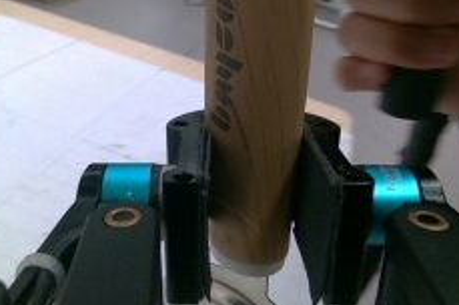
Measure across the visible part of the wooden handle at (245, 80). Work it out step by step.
Actual span ≈ 2.0 cm
Endpoints: (206, 79), (305, 82)
Span in the image = sqrt((305 - 206)^2 + (82 - 79)^2) = 99 px
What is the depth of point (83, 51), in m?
0.556
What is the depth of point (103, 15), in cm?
251.9
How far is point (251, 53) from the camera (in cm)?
8.4
